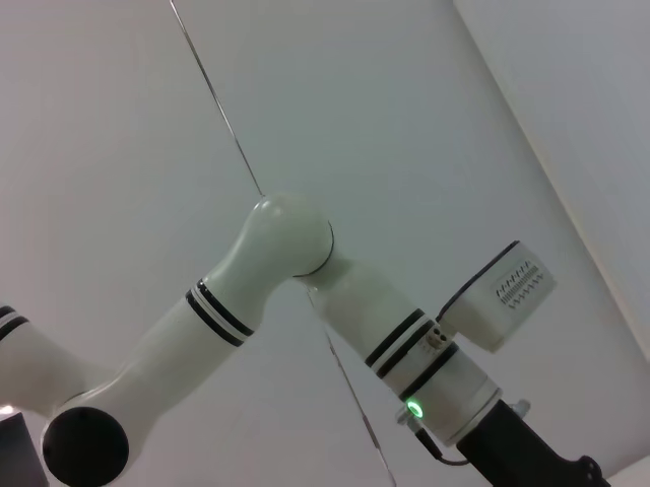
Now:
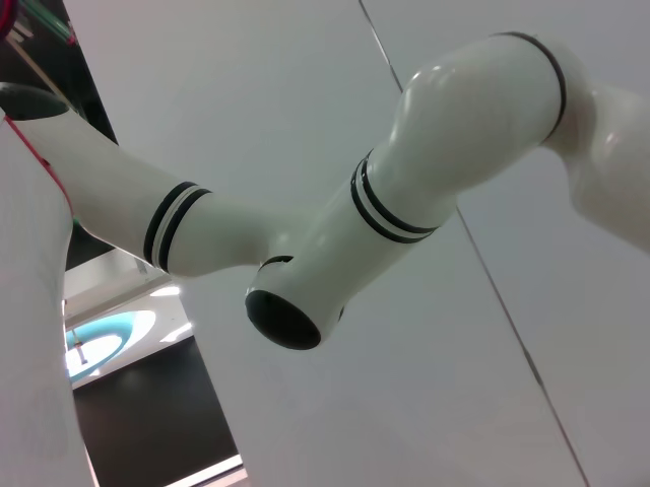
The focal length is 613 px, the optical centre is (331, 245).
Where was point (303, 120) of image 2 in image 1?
[150, 194]
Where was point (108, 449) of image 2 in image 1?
out of view
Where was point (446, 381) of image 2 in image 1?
[292, 454]
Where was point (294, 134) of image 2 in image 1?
[140, 208]
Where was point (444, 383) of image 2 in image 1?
[290, 455]
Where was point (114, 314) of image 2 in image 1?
out of view
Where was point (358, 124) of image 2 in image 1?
[206, 200]
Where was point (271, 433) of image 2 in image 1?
out of view
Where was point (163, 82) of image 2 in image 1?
out of view
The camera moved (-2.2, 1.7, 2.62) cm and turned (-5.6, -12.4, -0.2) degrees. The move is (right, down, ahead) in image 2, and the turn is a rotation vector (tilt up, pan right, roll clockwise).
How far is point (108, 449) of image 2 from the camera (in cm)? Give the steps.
Same point in image 1: out of view, so can't triangulate
Depth ≈ 345.4 cm
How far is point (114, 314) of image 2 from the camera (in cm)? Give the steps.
Same point in image 1: out of view, so can't triangulate
Depth ≈ 348.8 cm
